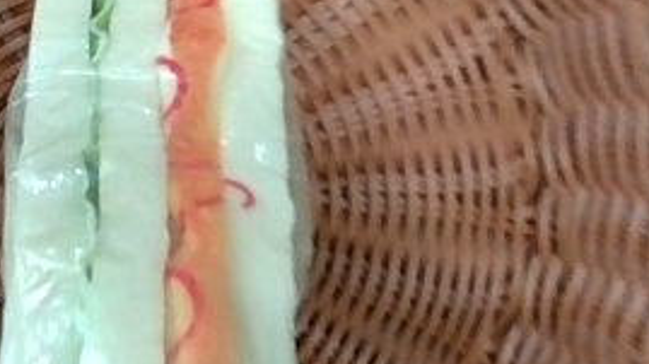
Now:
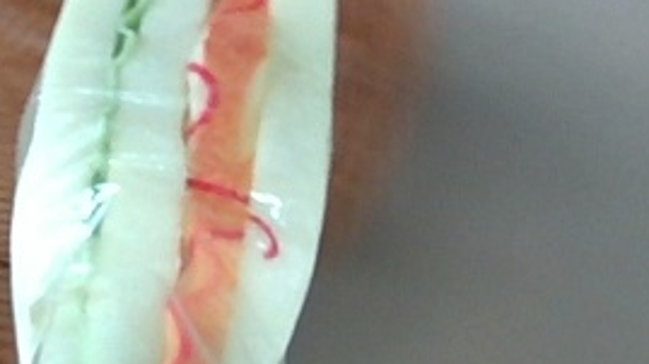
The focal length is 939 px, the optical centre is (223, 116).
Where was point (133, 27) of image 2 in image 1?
moved
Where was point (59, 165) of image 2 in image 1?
moved
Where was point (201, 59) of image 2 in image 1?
moved
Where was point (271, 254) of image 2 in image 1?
moved
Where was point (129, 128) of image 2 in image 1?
moved
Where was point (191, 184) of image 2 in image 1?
moved
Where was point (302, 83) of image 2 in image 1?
moved
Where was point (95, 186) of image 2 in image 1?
moved
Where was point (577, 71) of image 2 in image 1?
out of view
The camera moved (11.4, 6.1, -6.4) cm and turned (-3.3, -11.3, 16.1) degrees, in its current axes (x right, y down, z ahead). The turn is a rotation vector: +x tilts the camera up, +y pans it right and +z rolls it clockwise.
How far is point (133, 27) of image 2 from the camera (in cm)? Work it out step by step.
Match in image 1: it moved, so can't triangulate
Estimated depth ≈ 15.1 cm
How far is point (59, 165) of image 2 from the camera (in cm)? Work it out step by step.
Match in image 1: it moved, so can't triangulate
Estimated depth ≈ 13.6 cm
